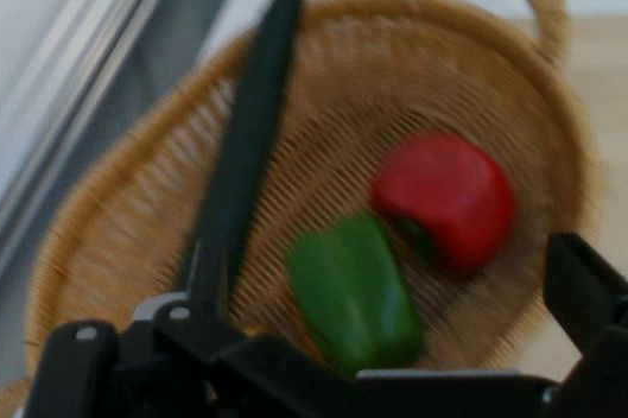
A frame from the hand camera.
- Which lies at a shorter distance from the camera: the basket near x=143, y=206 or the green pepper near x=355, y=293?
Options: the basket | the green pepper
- the green pepper
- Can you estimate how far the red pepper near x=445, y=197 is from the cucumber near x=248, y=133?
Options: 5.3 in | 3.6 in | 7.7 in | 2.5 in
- 5.3 in
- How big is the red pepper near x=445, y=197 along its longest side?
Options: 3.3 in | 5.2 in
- 3.3 in
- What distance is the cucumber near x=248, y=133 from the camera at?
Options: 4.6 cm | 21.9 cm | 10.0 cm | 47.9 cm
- 47.9 cm
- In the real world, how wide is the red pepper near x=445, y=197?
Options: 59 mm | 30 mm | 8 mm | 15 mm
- 59 mm
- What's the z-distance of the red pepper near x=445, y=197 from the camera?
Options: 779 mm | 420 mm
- 420 mm
